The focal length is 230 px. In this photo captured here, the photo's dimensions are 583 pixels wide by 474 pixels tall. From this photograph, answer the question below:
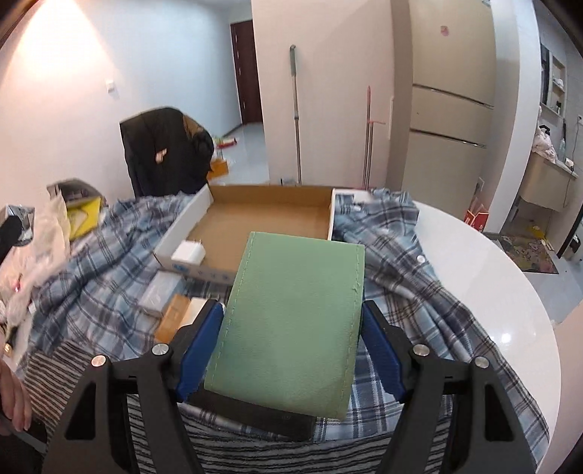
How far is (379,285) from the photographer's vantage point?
280mm

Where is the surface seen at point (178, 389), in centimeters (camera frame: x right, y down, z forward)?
(-3.7, 5.0, 5.7)

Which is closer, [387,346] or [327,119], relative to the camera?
[387,346]

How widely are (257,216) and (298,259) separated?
27.9cm

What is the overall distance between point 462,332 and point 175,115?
1.661 meters

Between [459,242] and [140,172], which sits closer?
[459,242]

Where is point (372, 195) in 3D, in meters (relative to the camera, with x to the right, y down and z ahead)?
(0.166, -0.087, 0.453)

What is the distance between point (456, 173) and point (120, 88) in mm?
2681

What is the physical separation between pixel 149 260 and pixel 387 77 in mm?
1672

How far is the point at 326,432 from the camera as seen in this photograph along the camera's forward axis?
0.152 m

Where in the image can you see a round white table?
(508, 292)

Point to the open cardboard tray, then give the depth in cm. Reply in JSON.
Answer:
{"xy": [267, 215], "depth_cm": 39.8}

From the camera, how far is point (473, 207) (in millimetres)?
1255

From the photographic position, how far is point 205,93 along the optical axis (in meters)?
2.754

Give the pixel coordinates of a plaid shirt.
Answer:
(101,292)

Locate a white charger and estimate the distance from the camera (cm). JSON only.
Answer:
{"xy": [189, 253], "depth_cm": 30.8}

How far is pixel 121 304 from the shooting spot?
257 millimetres

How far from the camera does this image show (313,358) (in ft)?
0.321

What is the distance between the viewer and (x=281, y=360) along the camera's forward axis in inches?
3.88

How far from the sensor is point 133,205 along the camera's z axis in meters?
0.452

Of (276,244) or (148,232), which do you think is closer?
(276,244)
